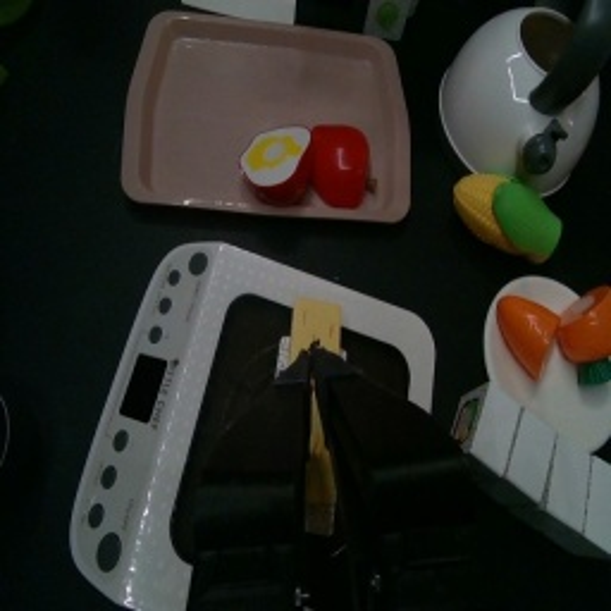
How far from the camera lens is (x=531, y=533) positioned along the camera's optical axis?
0.792ft

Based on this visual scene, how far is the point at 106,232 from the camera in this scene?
26.9 cm

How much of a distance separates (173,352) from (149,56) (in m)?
0.20

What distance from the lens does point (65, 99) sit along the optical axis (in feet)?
0.98

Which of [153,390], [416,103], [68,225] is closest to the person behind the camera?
[153,390]

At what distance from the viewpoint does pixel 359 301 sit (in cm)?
23.6

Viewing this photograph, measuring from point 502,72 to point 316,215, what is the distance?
0.16 m

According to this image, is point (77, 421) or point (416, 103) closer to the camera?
point (77, 421)

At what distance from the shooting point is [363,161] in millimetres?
285

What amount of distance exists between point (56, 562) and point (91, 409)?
6.5 cm

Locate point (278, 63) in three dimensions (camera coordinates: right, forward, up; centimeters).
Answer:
(-2.5, 33.4, 16.5)

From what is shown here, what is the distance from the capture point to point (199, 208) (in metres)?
0.28

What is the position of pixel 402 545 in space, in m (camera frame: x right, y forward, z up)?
(0.018, 0.070, -0.034)

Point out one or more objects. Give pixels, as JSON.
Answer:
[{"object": "egg block", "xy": [313, 335]}]

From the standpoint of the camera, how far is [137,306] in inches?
10.05

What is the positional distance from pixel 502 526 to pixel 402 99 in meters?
0.26

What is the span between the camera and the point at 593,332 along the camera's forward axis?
251 millimetres

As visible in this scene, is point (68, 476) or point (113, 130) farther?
point (113, 130)
